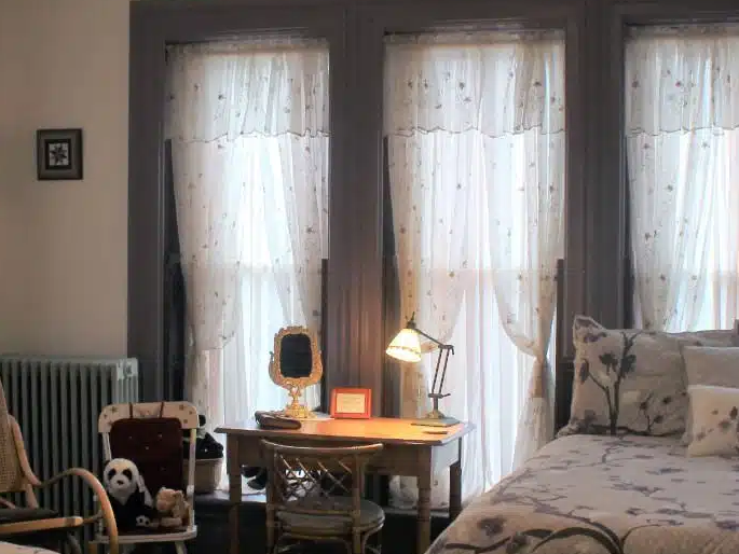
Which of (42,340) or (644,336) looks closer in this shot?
(644,336)

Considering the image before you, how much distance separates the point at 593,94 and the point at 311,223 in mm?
1266

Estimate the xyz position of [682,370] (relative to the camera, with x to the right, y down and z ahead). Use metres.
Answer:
(1.07, 0.32, 4.74)

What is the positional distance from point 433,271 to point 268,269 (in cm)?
72

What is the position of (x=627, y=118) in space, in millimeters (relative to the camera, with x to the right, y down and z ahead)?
(999, -615, 5382)

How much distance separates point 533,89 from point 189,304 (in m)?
1.72

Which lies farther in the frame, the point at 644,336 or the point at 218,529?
the point at 218,529

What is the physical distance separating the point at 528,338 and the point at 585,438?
88 centimetres

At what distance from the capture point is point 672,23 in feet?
17.6

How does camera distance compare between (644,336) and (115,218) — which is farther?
(115,218)

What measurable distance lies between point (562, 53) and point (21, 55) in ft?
7.80

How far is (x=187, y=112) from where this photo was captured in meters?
5.89

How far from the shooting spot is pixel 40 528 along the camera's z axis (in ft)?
15.0

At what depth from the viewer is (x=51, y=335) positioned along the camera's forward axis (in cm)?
601

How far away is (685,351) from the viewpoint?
472cm

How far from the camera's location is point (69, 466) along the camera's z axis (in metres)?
5.74

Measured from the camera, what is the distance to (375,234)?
18.4 feet

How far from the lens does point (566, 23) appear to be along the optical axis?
5417mm

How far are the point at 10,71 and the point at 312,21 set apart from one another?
1.42 metres

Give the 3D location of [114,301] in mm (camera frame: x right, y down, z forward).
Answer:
(-1110, 106, 5915)

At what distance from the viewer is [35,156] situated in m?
6.01
